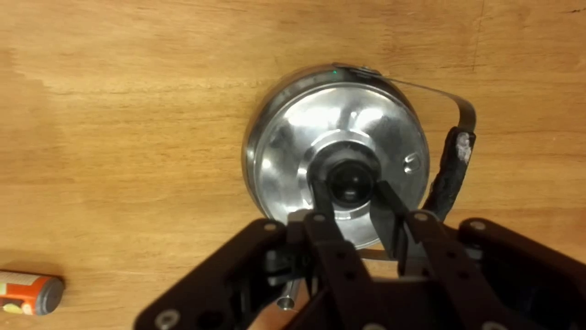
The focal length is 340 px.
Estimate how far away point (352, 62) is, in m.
0.241
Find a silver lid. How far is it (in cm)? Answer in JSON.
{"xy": [330, 107], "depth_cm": 16.9}
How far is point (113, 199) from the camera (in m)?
0.264
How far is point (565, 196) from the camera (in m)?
0.287
